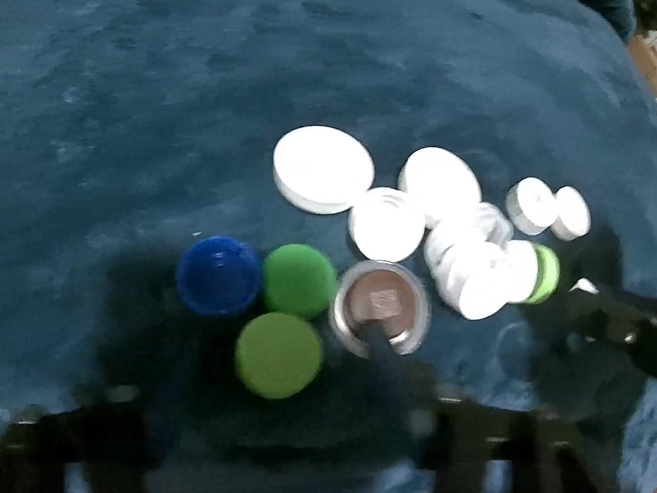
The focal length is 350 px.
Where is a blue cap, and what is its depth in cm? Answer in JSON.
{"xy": [217, 275], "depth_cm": 12.1}
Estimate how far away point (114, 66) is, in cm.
16.1
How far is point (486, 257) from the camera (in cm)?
12.8
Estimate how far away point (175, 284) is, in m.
0.13
